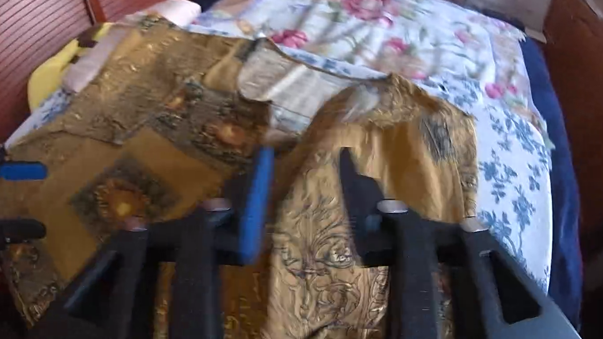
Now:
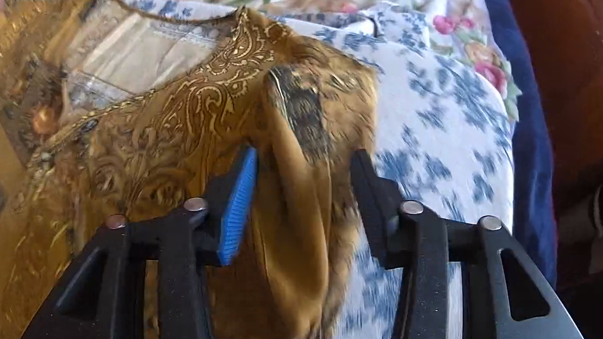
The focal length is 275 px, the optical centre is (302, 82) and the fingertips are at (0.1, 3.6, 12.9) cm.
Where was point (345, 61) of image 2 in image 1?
[459, 112]
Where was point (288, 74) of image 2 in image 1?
[430, 118]
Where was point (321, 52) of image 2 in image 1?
[447, 106]
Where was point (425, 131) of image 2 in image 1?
[502, 152]
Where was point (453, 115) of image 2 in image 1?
[515, 144]
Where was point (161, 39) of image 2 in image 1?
[335, 88]
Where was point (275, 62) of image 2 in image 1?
[420, 111]
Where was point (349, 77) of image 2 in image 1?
[465, 121]
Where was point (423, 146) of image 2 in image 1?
[502, 160]
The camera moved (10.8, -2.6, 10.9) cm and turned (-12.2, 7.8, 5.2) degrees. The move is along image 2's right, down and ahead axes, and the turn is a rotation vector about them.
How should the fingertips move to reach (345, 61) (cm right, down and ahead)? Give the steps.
Same point in image 1: (459, 112)
Lens distortion: too large to triangulate
Depth by eye ≈ 18.0 cm
Right of the camera = (x - centre x) · depth / focal length = (345 - 302) · 18.0 / 275 = 2.8 cm
Down from the camera = (y - centre y) · depth / focal length = (61 - 82) · 18.0 / 275 = -1.4 cm
Offset = (right, down, depth) - fingertips = (2.8, -1.4, 18.0) - (0.1, 3.6, 12.9) = (2.7, -5.0, 5.1) cm
Between the fingers? no
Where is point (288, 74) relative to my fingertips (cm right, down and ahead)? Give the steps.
Same point in image 1: (430, 118)
Lens distortion: too large to triangulate
Depth by eye ≈ 14.6 cm
Right of the camera = (x - centre x) · depth / focal length = (288 - 302) · 14.6 / 275 = -0.7 cm
Down from the camera = (y - centre y) · depth / focal length = (74 - 82) · 14.6 / 275 = -0.4 cm
Offset = (right, down, depth) - fingertips = (-0.7, -0.4, 14.6) - (0.1, 3.6, 12.9) = (-0.8, -4.0, 1.7) cm
Between the fingers? no
